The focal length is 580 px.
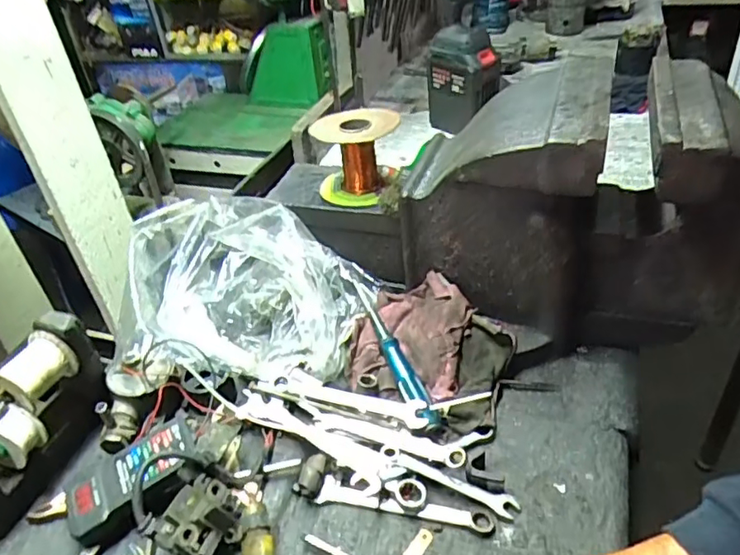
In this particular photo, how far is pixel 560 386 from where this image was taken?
600 millimetres

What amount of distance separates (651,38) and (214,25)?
45.40 inches

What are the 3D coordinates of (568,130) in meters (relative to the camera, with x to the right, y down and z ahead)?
(0.164, -0.121, 0.479)

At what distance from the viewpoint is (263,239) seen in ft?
2.22

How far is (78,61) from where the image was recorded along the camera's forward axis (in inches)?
68.55

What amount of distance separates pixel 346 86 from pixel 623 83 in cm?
51.3

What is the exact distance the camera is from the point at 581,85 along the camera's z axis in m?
0.54

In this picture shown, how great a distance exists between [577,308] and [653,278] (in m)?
0.08

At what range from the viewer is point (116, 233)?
0.84 meters

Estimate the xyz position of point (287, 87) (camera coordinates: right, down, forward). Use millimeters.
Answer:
(-193, -445, 1358)

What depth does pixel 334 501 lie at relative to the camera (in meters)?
0.53

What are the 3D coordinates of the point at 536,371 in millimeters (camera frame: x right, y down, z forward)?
(177, 100, 616)

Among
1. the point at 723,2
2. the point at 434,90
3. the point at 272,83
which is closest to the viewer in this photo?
the point at 434,90

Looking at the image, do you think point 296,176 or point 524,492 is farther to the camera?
point 296,176

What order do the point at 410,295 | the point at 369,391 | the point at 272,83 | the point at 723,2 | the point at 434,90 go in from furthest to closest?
the point at 723,2, the point at 272,83, the point at 434,90, the point at 410,295, the point at 369,391

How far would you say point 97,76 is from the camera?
1798mm

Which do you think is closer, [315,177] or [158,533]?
[158,533]

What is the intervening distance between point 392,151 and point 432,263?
0.44m

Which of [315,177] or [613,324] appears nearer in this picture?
[613,324]

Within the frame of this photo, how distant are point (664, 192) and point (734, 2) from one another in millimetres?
1980

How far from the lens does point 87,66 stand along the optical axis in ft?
5.82

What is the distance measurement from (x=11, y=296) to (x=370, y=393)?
29.27 inches

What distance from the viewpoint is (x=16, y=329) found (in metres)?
1.00
